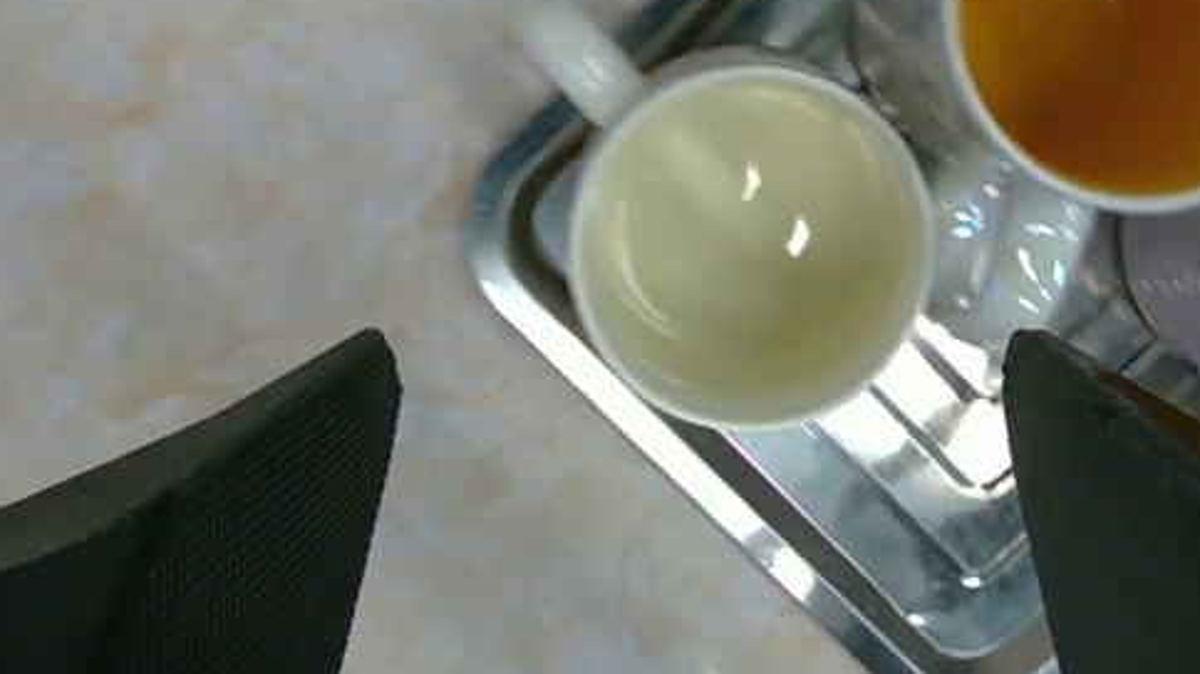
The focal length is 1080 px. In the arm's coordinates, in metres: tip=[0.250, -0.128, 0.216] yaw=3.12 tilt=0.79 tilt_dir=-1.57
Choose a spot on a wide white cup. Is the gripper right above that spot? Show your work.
Wide white cup: at (750, 206)
Where the gripper would land: (710, 235)
Offset right in the image: about 0.012 m
Offset up in the image: about 0.008 m
Image right, in the arm's axes = (cos(yaw), sin(yaw)) = (cos(3.12), sin(3.12)) = (-1.000, 0.022)
Image up, in the arm's axes = (-sin(yaw), cos(yaw)) = (-0.022, -1.000)
Move = offset right * image right + offset up * image up = 0.012 * (-1.000, 0.022) + 0.008 * (-0.022, -1.000) = (-0.012, -0.008) m
Target = tip + move = (0.250, -0.128) + (-0.012, -0.008) = (0.238, -0.136) m
Distance to move = sqrt((-0.012)^2 + (-0.008)^2) = 0.014 m
Lined up (within 0.02 m)? 0.014 < 0.02, so yes
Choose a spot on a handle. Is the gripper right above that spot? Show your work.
Handle: at (591, 70)
Where the gripper would land: (710, 235)
Offset right in the image: about -0.029 m
Offset up in the image: about 0.046 m
Image right, in the arm's axes = (cos(yaw), sin(yaw)) = (cos(3.12), sin(3.12)) = (-1.000, 0.022)
Image up, in the arm's axes = (-sin(yaw), cos(yaw)) = (-0.022, -1.000)
Move = offset right * image right + offset up * image up = -0.029 * (-1.000, 0.022) + 0.046 * (-0.022, -1.000) = (0.028, -0.047) m
Target = tip + move = (0.250, -0.128) + (0.028, -0.047) = (0.278, -0.175) m
Distance to move = sqrt(0.028^2 + (-0.047)^2) = 0.055 m
Lined up (within 0.02 m)? 0.055 >= 0.02, so no
